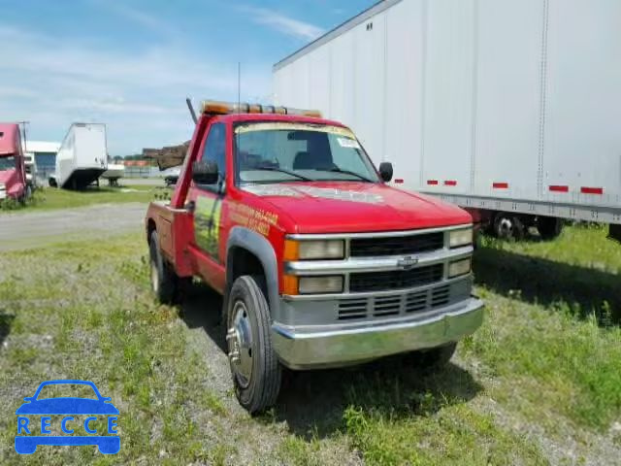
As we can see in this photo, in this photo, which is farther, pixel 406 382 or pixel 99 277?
pixel 99 277

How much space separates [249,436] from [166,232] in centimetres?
270

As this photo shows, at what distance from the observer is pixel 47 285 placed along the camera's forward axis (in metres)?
6.91

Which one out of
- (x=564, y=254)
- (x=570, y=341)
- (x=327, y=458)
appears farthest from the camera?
(x=564, y=254)

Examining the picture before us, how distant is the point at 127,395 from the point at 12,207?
1844 cm

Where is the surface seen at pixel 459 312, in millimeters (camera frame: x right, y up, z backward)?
(1033, -548, -3535)

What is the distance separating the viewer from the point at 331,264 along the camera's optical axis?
3096 millimetres

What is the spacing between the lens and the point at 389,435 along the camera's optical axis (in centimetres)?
325

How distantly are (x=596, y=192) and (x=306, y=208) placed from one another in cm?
322

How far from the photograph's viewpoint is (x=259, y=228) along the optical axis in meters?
3.43

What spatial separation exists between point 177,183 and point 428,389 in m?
3.39

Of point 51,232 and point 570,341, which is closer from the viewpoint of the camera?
point 570,341

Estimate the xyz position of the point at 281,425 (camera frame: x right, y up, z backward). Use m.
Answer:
(-0.20, -1.32, -3.48)

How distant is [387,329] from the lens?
316 cm

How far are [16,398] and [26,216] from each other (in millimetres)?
15675

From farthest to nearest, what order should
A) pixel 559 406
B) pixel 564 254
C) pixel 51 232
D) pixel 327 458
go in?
pixel 51 232
pixel 564 254
pixel 559 406
pixel 327 458

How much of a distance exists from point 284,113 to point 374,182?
1.47 m

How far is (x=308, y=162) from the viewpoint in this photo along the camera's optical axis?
460 centimetres

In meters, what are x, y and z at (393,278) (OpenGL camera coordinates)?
(0.53, -0.29, -3.29)

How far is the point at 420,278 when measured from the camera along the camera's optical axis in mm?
3400

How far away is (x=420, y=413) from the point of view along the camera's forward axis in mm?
3611

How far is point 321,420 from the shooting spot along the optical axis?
355 centimetres

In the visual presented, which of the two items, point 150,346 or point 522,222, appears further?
point 522,222
